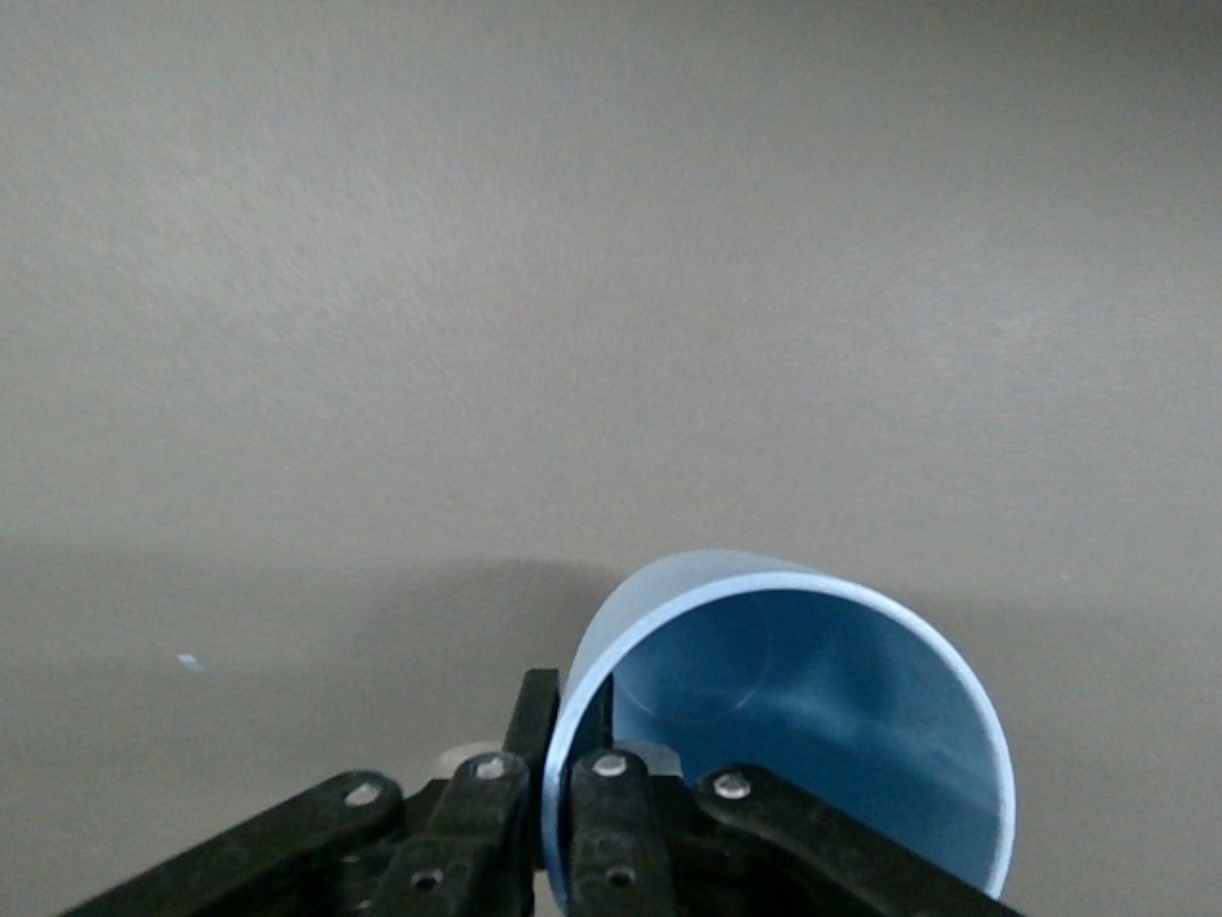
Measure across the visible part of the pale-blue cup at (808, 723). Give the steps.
Real size ≈ 7.9 cm
Opposite edges: (556, 729), (997, 719)
Size in pixels = √((997 - 556)² + (729 - 719)²) = 441 px
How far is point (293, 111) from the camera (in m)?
0.26
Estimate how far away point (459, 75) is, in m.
0.26
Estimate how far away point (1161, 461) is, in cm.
28.4
